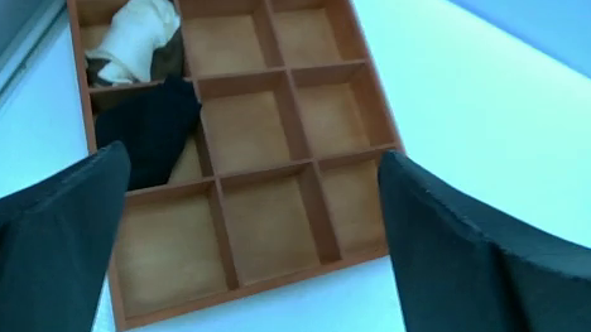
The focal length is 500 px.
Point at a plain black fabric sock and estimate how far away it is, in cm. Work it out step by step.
Pixel: (154, 123)
Endpoints: (135, 97), (172, 168)
Span in pixels = √((172 - 135)² + (168 - 97)²) = 80 px
Actual span ≈ 6.1 cm
Distance = focal length · actual span / span in pixels = 500 · 6.1 / 80 = 38.1 cm
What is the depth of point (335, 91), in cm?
49.3
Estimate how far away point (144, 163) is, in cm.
36.6
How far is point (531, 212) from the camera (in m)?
0.512
